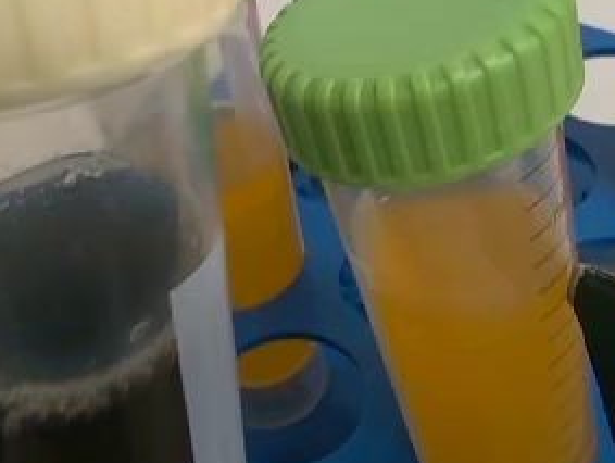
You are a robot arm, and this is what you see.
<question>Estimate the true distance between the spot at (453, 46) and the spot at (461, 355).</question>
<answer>4cm</answer>
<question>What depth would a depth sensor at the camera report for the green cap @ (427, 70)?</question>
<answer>9cm</answer>
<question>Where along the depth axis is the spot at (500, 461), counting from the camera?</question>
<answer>12cm</answer>
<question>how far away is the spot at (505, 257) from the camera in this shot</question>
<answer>10cm</answer>
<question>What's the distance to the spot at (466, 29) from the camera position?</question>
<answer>9cm</answer>
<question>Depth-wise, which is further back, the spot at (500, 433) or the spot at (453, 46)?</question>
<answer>the spot at (500, 433)</answer>
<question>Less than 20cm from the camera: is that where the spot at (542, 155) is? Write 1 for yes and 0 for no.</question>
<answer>1</answer>
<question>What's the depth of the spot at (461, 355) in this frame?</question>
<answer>11cm</answer>
